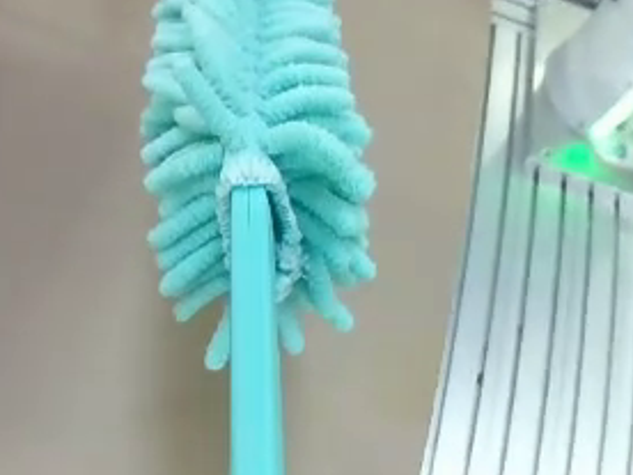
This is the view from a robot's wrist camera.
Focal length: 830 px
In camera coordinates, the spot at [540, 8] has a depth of 914 mm.
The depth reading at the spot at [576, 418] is 690 mm.
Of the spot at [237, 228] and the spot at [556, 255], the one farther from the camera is the spot at [556, 255].
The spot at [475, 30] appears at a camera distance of 677 mm.
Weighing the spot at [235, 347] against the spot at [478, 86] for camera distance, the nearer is the spot at [235, 347].
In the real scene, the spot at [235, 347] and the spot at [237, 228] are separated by 31 mm, point to point.
